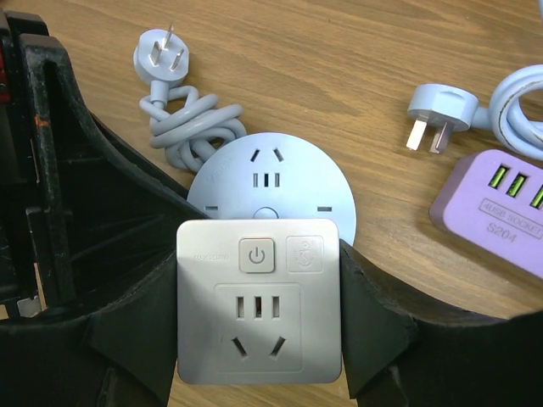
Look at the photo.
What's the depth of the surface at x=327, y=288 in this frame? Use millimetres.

Looks like 117 millimetres.

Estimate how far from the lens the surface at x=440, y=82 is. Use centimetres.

Roughly 21.6 centimetres from the viewpoint.

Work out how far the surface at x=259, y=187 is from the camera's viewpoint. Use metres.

Maybe 0.183 metres.

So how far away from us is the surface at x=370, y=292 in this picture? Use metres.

Somewhere near 0.090 metres.

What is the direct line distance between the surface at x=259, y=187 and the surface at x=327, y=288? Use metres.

I get 0.081 metres.

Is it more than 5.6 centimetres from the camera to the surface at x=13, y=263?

Yep.

